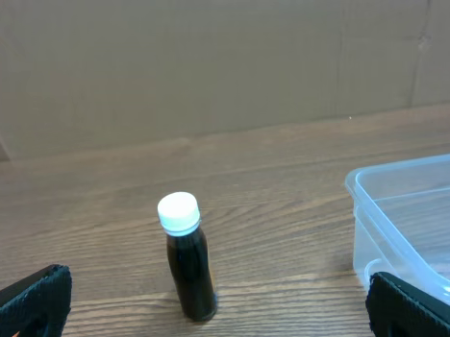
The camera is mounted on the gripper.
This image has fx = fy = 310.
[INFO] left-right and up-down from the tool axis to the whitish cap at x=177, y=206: Left: 0.030 m / down: 0.052 m.
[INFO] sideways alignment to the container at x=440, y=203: Right: 0.206 m.
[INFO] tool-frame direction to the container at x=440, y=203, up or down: Down.
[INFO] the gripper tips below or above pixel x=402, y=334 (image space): Above.
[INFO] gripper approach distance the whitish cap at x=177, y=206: 0.126 m.
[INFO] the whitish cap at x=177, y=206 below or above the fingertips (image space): Above.
